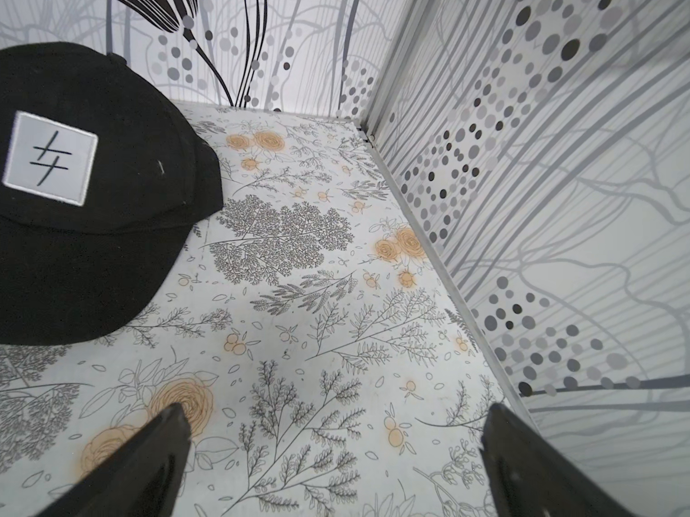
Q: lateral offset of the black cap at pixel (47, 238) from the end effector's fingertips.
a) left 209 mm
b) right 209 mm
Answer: a
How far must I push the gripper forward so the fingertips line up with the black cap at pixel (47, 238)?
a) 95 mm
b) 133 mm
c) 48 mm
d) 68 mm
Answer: b
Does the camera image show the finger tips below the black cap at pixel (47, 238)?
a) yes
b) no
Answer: a
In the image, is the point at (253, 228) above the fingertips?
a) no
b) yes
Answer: b
